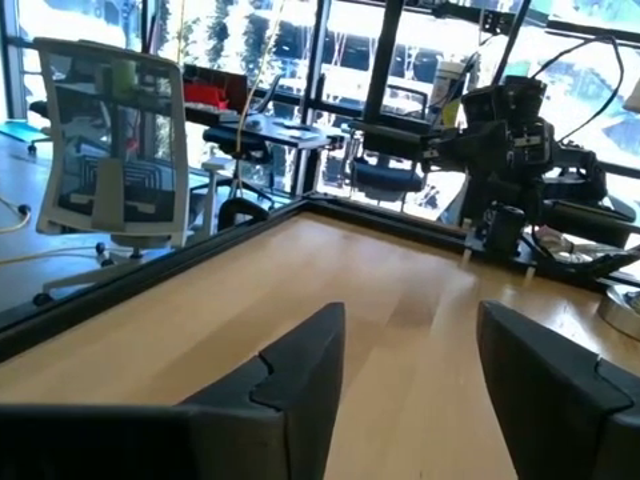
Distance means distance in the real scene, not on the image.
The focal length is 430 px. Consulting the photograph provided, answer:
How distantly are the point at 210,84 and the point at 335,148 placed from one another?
698 mm

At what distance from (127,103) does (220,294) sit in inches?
44.99

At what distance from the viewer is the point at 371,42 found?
3.06 metres

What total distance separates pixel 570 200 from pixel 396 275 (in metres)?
0.43

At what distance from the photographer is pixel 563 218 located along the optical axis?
3.045 feet

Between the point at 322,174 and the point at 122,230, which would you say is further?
the point at 322,174

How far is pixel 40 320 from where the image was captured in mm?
379

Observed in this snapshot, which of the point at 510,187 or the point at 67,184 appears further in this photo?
the point at 67,184

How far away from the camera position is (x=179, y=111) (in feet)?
4.71

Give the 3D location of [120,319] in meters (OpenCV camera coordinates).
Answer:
(-0.182, 0.073, 0.413)

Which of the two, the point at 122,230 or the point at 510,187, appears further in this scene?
the point at 122,230

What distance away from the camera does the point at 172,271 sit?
0.51 metres

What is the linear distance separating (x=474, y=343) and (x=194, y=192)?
1.51 m

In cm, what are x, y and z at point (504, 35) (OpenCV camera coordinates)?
(44.1, -48.9, 99.4)

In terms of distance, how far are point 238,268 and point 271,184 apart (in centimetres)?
259.7

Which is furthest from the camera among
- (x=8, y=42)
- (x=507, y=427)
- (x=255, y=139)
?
(x=8, y=42)

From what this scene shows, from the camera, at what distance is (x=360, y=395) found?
0.36 meters

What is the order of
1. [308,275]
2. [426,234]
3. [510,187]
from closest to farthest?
1. [308,275]
2. [510,187]
3. [426,234]

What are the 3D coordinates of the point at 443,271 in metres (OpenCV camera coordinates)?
(0.193, 0.049, 0.660)

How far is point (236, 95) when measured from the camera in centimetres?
219.2

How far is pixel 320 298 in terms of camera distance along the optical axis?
51.2 centimetres

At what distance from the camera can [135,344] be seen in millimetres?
383

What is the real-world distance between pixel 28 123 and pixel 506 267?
392.6 cm
